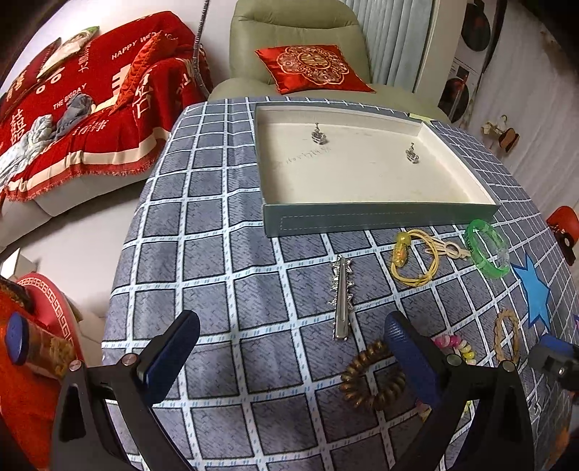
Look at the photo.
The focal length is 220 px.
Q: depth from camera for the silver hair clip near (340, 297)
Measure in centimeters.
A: about 14.5 centimeters
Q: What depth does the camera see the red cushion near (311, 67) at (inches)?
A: about 26.8 inches
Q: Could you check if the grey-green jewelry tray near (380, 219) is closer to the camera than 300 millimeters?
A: yes
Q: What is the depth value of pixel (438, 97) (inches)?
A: about 37.8 inches
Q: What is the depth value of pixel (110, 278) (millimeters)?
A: about 707 millimeters
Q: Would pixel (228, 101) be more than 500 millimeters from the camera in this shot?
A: no
